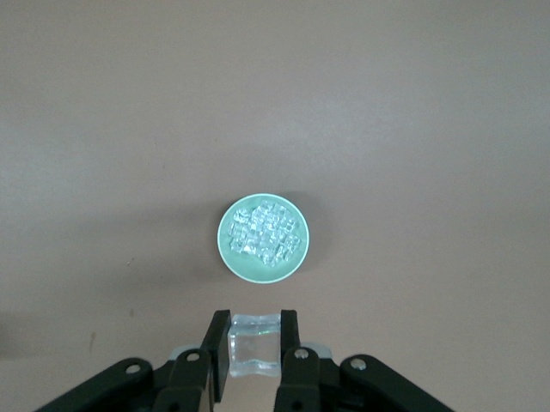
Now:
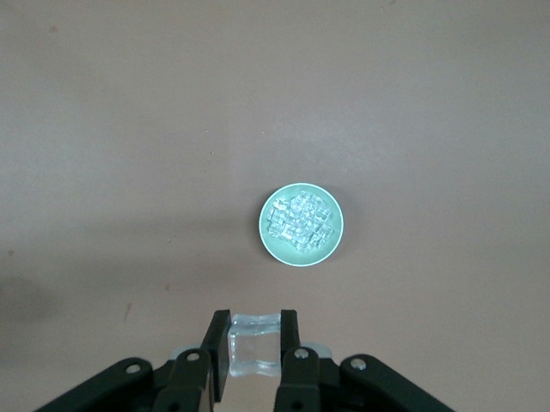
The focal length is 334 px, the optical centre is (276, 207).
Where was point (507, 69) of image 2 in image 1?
[478, 48]
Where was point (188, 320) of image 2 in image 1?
[157, 345]
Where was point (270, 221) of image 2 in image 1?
[231, 236]
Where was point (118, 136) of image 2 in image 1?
[60, 158]
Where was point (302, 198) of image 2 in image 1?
[264, 209]
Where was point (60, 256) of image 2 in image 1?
[13, 290]
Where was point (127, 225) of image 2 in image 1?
[81, 251]
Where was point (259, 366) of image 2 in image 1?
moved
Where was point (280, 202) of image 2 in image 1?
[240, 215]
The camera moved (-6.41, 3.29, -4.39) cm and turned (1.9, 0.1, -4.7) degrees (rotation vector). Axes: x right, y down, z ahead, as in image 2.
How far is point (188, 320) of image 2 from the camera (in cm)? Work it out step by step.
Match in image 1: (157, 345)
Lens distortion: small
Corrected for the turn = (157, 345) rotated by (-1.9, -0.1, 4.7) degrees = (143, 348)
Parallax in x = 143 - 188 = -45 px
Pixels from centre = 143 - 276 = -133 px
Depth = (focal length · move right - pixels from centre · move ahead) / parallax = (334 · (-6.41) - (-133) · (-4.39)) / (-45) = (-2140.94 - 583.87) / (-45) = -2724.81 / (-45) = 60.6 cm
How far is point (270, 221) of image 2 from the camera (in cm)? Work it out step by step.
Match in image 1: (231, 236)
Lens distortion: small
Corrected for the turn = (231, 236) rotated by (-1.9, -0.1, 4.7) degrees = (228, 243)
Parallax in x = 228 - 270 = -42 px
Pixels from centre = 228 - 276 = -48 px
Depth = (focal length · move right - pixels from centre · move ahead) / parallax = (334 · (-6.41) - (-48) · (-4.39)) / (-42) = (-2140.94 - 210.72) / (-42) = -2351.66 / (-42) = 56.0 cm
